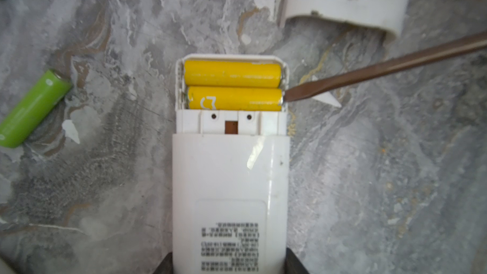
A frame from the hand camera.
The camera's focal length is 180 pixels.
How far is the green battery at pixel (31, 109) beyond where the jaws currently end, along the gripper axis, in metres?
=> 0.026 metres forward.
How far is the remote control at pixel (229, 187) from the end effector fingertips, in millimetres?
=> 42 millimetres in a straight line.
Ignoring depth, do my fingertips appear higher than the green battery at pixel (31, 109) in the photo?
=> No.
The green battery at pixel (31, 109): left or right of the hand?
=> I'm going with left.
